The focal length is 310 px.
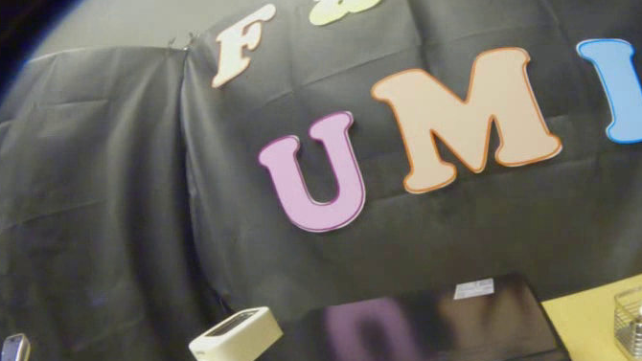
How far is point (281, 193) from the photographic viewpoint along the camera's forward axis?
878 mm

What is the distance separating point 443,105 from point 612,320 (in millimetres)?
611

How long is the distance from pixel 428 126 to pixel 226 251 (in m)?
0.73

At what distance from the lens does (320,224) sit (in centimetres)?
81.7

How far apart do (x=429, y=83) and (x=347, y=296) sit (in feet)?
2.12

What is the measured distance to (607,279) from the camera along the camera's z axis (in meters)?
0.45

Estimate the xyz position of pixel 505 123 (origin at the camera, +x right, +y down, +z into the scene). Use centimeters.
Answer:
(37.2, -16.0, 58.0)

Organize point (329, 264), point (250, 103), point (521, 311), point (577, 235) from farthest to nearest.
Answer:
point (250, 103)
point (329, 264)
point (577, 235)
point (521, 311)

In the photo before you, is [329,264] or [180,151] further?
[180,151]

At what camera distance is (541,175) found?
54.6 cm

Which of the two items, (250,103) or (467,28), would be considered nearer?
(467,28)

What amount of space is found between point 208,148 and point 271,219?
38.0 centimetres

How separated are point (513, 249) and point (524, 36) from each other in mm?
589

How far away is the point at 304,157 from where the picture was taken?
0.84 metres

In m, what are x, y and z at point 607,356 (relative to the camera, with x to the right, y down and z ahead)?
(0.382, 0.272, 0.229)

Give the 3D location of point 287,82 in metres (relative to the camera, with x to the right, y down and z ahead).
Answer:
(-0.115, -0.321, 0.870)

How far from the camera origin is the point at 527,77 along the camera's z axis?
55.5 cm

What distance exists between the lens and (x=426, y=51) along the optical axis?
671 millimetres

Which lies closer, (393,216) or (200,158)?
(393,216)

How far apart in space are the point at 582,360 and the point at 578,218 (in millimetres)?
380

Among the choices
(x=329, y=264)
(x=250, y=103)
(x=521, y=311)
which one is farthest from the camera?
(x=250, y=103)

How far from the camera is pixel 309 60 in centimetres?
83.6

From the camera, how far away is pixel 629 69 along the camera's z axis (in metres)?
0.43
